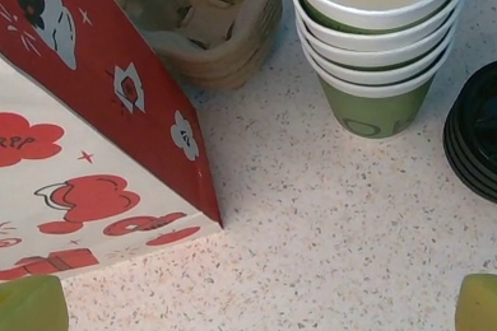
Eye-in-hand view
L/R offset to the bag at [34, 136] from the tips? Reply in plain English.
The lateral move that lines the hand up with the bag at [34, 136] is 8.9 cm to the left.

What distance along the pointing axis separates the jaws from the bag at [34, 136]? Reply in plain English.
Counting only the direction the gripper points, the bag at [34, 136] is ahead of the jaw tips by 10.7 cm.

